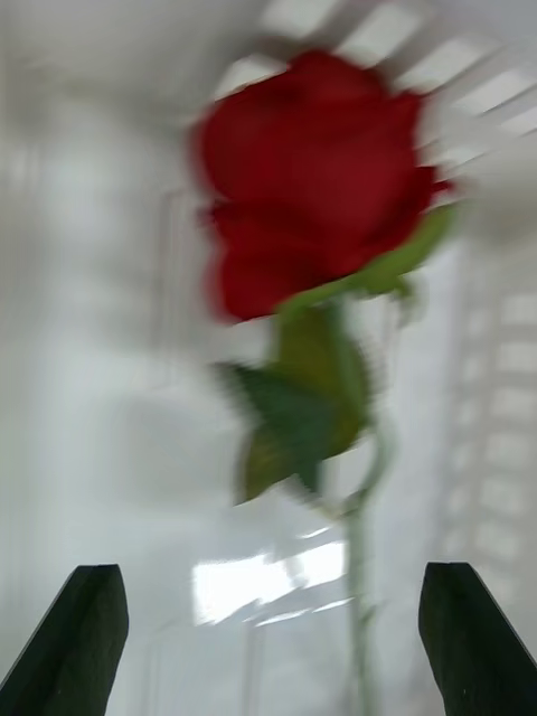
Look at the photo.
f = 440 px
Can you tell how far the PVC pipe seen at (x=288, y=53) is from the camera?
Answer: No PVC pipe in this image.
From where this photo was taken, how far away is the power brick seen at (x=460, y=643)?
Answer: No power brick in view.
